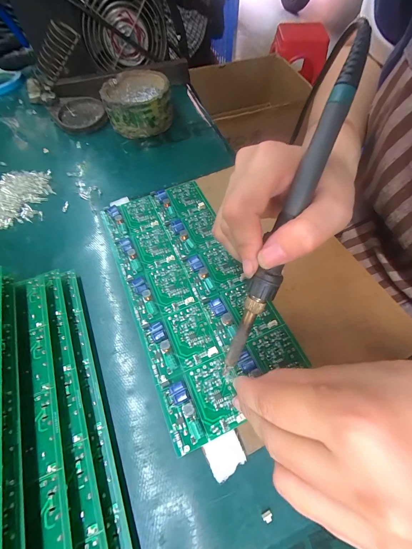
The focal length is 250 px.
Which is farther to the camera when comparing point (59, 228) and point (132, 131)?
point (132, 131)

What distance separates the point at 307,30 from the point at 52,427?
5.565ft

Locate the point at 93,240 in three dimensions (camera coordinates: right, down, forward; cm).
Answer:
(-11.6, -3.6, 25.5)

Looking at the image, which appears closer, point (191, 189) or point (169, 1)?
point (191, 189)

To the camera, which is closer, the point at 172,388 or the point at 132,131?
the point at 172,388

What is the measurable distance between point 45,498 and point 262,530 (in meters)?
0.125

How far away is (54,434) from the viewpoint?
5.77 inches

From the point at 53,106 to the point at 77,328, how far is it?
1.074ft

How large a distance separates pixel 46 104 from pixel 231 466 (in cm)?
46.3

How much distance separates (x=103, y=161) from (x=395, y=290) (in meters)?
0.357

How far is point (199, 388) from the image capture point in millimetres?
172

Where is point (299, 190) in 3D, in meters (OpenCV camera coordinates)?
(0.053, -0.048, 0.140)

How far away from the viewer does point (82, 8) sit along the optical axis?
0.298 metres

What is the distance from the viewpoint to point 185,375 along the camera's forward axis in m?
0.177

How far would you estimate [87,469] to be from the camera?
147 mm

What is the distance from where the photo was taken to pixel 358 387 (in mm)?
102

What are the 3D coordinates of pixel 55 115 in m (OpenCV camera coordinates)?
(-0.206, -0.218, 0.337)

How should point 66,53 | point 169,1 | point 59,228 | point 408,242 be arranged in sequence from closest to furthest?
point 408,242 → point 59,228 → point 66,53 → point 169,1

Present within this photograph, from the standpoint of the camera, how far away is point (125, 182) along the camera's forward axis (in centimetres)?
29.8

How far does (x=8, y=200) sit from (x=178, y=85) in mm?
300

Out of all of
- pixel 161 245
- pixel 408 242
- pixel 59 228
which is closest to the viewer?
pixel 408 242

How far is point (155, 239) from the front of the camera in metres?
0.238

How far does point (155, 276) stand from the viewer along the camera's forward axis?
0.218 meters
